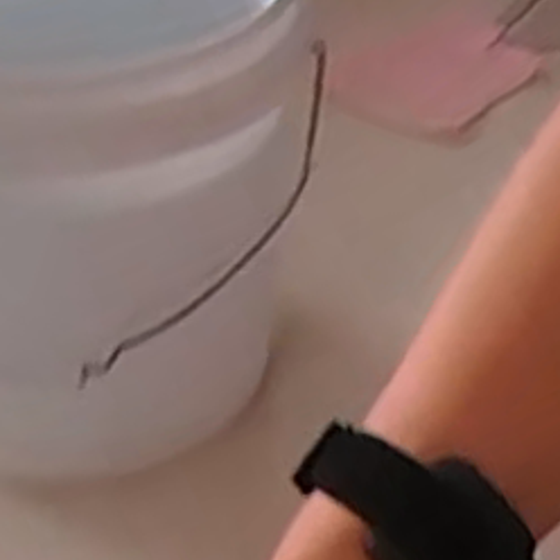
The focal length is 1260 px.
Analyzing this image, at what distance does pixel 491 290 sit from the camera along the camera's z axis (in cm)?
33.0

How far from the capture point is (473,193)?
3.564 ft

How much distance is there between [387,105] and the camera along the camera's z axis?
0.996m

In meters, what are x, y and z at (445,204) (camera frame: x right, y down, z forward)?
(0.142, -0.064, 1.081)

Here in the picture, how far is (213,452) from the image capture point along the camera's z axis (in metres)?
0.707

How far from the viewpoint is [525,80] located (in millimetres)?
1101

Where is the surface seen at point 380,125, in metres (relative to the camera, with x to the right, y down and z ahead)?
(0.077, -0.118, 0.980)

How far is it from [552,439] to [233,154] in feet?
0.957

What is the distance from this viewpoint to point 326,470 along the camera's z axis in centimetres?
33.2

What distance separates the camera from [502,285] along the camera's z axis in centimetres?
33.0

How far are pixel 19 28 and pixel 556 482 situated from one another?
1.731ft

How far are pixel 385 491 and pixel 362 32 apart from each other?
85.7 cm

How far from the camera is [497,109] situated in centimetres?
104.9

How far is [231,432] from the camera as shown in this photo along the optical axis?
713 mm

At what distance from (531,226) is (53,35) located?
51.2cm

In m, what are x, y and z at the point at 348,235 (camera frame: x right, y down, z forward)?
(0.057, -0.035, 1.041)

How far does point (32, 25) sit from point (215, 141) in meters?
0.240
